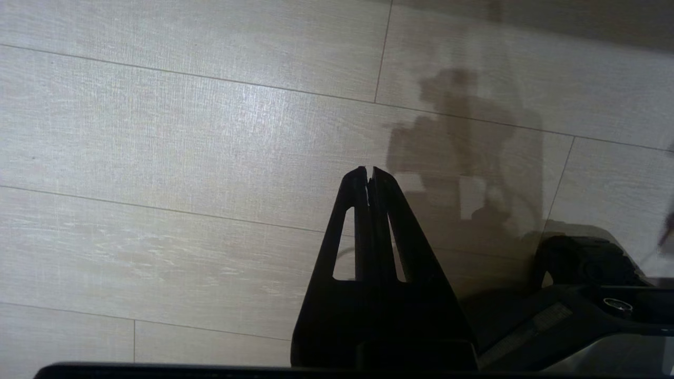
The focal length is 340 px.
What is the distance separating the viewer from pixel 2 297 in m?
0.548

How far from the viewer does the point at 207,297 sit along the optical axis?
0.543 m

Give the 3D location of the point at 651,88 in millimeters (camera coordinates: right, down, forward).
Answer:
(424, -142, 461)

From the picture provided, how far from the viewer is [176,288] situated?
21.24 inches

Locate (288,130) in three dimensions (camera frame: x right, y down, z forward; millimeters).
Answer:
(-69, -87, 477)

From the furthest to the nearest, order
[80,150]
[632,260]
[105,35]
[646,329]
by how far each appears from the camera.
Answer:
[632,260] > [80,150] > [105,35] > [646,329]

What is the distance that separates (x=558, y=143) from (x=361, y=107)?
0.284 m

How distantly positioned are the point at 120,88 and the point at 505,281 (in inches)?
24.87

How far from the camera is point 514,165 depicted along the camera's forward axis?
49.0 centimetres

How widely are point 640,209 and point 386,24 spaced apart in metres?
0.460

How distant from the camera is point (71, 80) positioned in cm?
46.2

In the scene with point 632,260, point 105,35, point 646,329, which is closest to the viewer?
point 646,329

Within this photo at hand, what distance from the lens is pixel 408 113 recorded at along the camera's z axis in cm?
47.2

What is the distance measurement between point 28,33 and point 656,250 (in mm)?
946

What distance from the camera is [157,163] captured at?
1.606 feet

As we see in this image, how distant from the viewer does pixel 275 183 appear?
496 millimetres

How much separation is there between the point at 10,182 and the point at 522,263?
2.559 ft

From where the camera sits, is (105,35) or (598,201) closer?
(105,35)

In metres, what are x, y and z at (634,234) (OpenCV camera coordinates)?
(0.449, 0.064, 0.515)

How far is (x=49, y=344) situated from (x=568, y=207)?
861 millimetres

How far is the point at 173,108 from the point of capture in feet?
1.543
